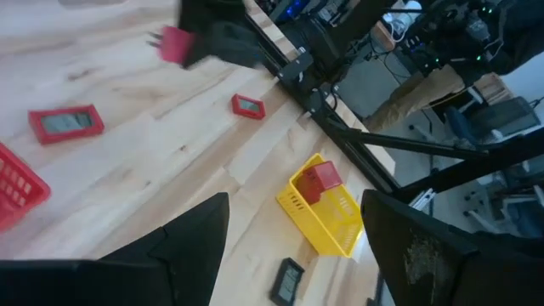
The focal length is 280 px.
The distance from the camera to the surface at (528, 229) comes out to 3021 mm.
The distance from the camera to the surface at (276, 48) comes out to 670 mm.
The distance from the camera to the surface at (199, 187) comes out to 387 mm.
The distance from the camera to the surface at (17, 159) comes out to 227 mm.
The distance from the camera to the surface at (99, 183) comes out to 310 mm.
